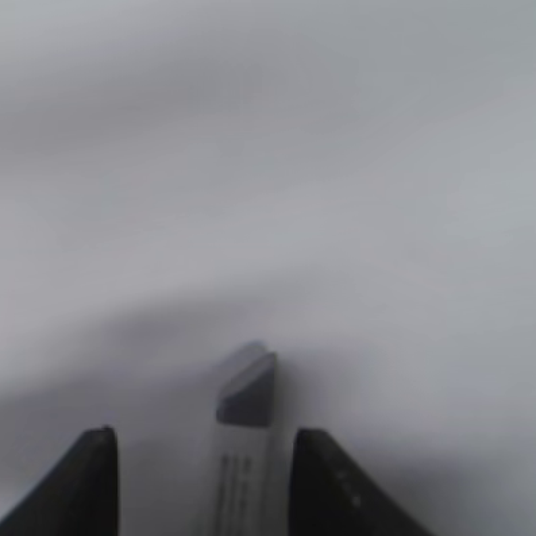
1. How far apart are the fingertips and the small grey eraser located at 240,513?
0.010m
